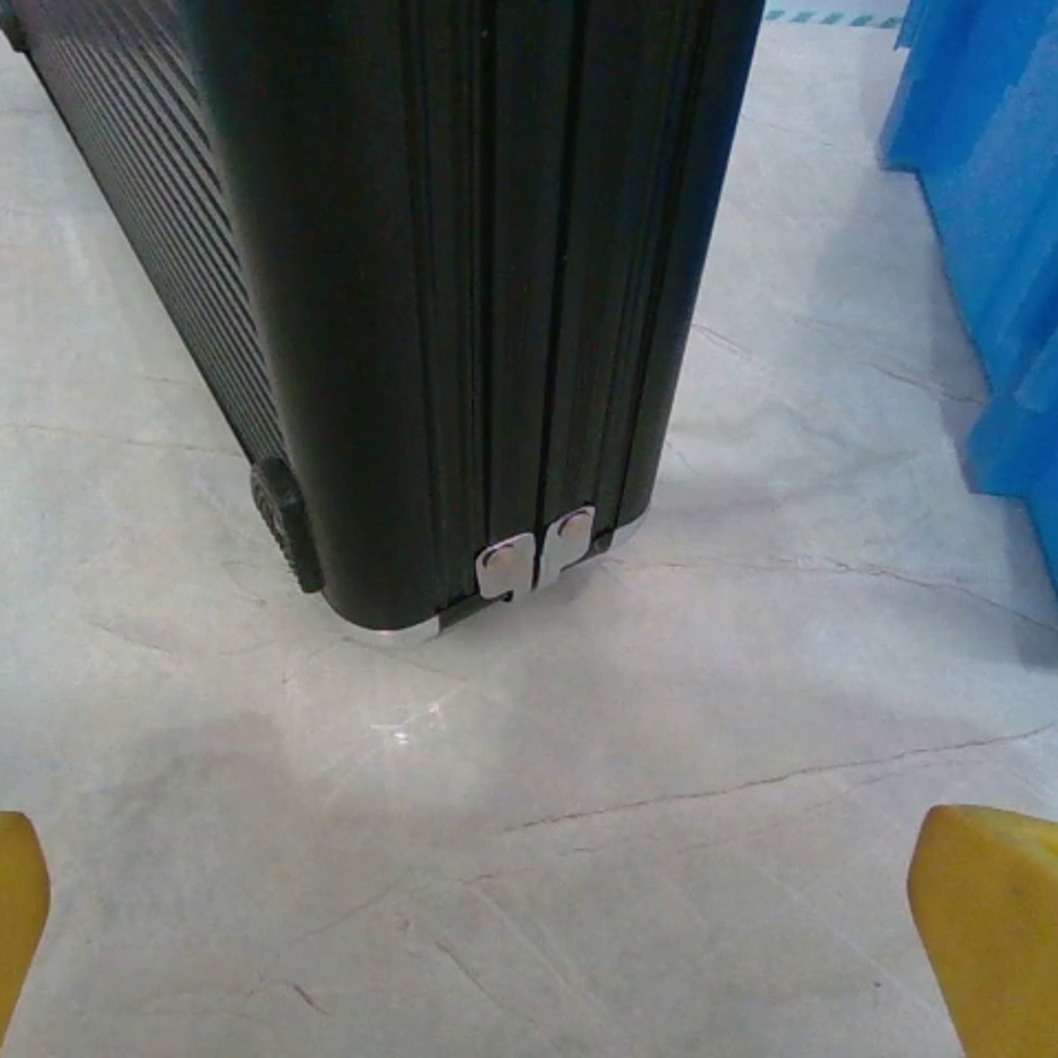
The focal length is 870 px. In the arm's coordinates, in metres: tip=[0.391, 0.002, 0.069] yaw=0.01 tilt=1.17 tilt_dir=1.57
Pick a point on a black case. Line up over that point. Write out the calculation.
Black case: pixel (415, 219)
Going straight down, the gripper lands at: (469, 981)
Error right in the picture ≈ -0.007 m
Error up in the picture ≈ 0.049 m
Picture right, in the arm's axes = (cos(yaw), sin(yaw)) = (cos(0.01), sin(0.01)) = (1.000, 0.010)
Picture up, in the arm's axes = (-sin(yaw), cos(yaw)) = (-0.010, 1.000)
Move = error right * picture right + error up * picture up = -0.007 * (1.000, 0.010) + 0.049 * (-0.010, 1.000) = (-0.007, 0.049) m
New position = tip + move = (0.391, 0.002) + (-0.007, 0.049) = (0.384, 0.051) m
Length of the move = sqrt((-0.007)^2 + 0.049^2) = 0.049 m
Lined up already (within 0.02 m)? 0.049 >= 0.02, so no
